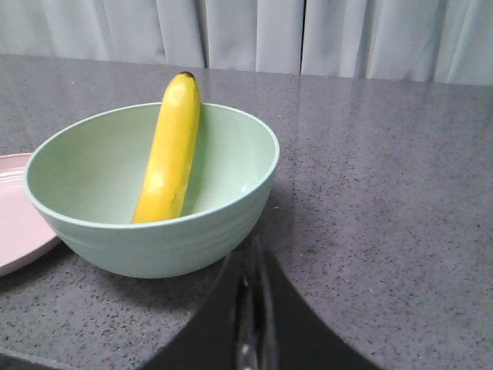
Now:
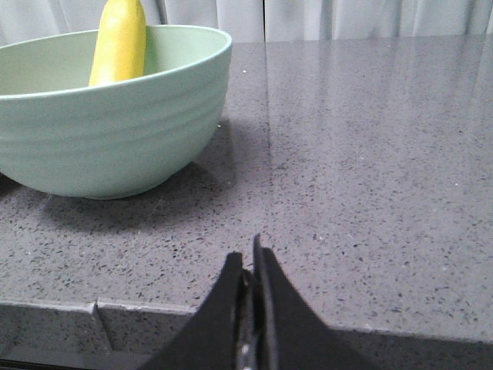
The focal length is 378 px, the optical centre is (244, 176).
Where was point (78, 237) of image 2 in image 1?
[138, 312]
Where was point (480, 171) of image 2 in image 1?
[489, 279]
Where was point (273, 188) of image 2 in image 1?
[303, 276]
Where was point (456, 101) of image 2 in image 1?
[479, 183]
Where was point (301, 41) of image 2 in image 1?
[336, 77]
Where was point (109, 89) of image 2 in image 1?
[183, 222]
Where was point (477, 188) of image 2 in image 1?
[484, 299]
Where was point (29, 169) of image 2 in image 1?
[107, 264]
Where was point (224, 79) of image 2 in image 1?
[271, 185]
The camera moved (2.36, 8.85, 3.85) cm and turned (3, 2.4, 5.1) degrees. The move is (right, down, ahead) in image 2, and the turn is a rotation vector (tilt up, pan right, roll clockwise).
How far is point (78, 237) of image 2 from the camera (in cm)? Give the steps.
Match in image 1: (138, 312)
Lens distortion: small
Without the rotation = (138, 312) rotated by (-3, -2.4, -5.1) degrees = (132, 347)
Shift in y = 347 - 237 = 110 px
Pixels from centre = 347 - 176 = 171 px
Depth = (focal length * move down - pixels from centre * move ahead) / shift = (378 * 8.85 - 171 * 3.85) / 110 = (3345.3 - 658.35) / 110 = 2686.95 / 110 = 24.4 cm
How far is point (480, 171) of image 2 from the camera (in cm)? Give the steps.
Match in image 1: (489, 279)
Lens distortion: small
Without the rotation = (489, 279) rotated by (-3, -2.4, -5.1) degrees = (479, 276)
Shift in y = 276 - 171 = 105 px
Pixels from centre = 276 - 176 = 100 px
Depth = (focal length * move down - pixels from centre * move ahead) / shift = (378 * 8.85 - 100 * 3.85) / 105 = (3345.3 - 385) / 105 = 2960.3 / 105 = 28.2 cm
